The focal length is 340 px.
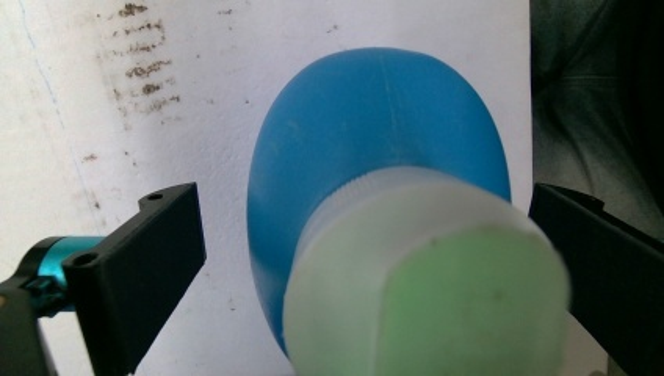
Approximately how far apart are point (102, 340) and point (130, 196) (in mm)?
181

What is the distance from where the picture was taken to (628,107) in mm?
310

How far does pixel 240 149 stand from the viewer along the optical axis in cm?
21.7

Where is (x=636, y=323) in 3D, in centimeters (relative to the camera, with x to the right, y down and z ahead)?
(6.0, 2.7, 6.6)

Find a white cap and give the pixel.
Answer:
(426,274)

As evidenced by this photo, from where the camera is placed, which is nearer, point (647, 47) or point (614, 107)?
point (647, 47)

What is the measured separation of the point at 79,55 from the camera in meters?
0.203

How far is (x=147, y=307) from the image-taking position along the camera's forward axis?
0.243 ft

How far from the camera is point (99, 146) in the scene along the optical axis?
0.214 m

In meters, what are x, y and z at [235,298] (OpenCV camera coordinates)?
(-0.067, 0.078, 0.238)

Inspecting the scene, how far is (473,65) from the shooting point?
0.212 metres

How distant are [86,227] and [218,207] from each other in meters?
0.089

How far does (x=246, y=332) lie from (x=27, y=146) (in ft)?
0.615

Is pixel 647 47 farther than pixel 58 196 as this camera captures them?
Yes

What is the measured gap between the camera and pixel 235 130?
0.705 feet

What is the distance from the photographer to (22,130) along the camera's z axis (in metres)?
0.210

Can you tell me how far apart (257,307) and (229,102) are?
0.465 ft

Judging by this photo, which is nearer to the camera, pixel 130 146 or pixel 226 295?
pixel 130 146
